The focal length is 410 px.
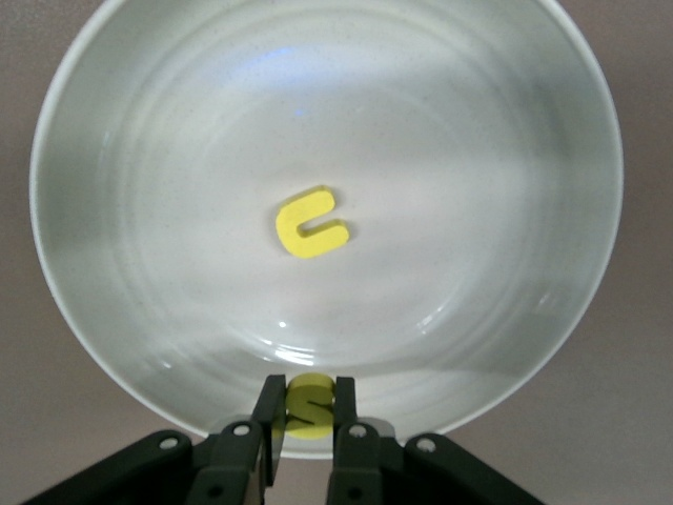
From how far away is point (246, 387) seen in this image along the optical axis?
0.18 meters

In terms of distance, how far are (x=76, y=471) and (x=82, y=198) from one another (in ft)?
0.54

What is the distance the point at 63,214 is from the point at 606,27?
192mm

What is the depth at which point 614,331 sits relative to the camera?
7.63 inches

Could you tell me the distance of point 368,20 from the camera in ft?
0.41

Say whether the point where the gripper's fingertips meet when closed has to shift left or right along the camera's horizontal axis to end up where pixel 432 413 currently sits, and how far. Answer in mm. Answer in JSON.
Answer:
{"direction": "right", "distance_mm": 54}

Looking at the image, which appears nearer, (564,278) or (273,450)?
(273,450)

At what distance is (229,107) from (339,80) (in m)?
0.04

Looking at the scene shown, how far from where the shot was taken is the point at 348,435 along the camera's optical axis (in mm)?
116

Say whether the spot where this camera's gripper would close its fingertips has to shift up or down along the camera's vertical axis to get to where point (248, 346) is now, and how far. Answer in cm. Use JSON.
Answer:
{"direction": "up", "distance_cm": 1.9}

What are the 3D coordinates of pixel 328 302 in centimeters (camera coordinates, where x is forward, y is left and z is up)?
(17.2, 0.4, -2.0)

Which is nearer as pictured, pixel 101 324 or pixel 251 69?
pixel 251 69

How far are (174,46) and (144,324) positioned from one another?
104 millimetres

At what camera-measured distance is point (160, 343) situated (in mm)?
168

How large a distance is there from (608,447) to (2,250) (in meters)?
0.32

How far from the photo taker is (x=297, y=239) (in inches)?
5.92

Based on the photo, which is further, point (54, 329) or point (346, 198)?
point (54, 329)

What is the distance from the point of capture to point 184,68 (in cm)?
12.7

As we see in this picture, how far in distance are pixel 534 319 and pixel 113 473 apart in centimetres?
15.6

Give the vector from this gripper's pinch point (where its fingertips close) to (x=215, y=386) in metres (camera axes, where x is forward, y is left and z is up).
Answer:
(0.017, 0.044, 0.001)

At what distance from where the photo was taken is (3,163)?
0.474 ft

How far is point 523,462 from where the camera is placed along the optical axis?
231 millimetres

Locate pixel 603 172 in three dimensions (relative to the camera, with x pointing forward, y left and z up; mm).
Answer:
(136, -89, 28)

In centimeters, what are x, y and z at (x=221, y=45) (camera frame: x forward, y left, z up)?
(12.6, 3.7, 6.5)

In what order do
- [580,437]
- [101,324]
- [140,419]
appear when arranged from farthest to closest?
[580,437], [140,419], [101,324]

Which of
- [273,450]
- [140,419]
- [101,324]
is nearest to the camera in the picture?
[273,450]

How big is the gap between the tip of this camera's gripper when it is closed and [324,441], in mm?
25
